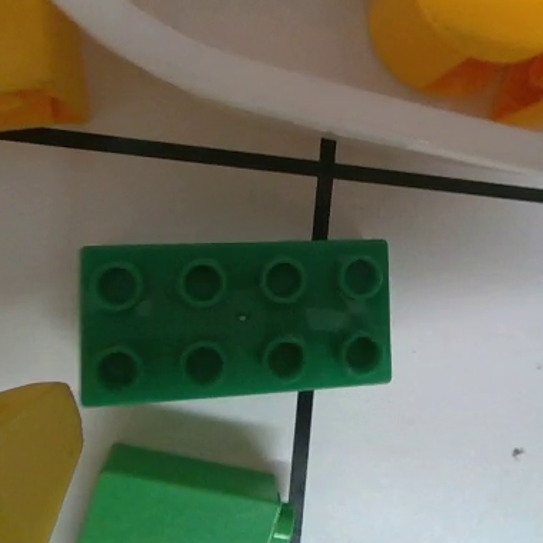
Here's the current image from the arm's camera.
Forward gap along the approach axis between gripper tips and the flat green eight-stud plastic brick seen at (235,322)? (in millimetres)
Approx. 24 mm.

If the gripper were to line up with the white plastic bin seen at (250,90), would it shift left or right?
Hmm, left.

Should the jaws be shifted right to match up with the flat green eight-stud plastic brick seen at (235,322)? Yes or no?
No.

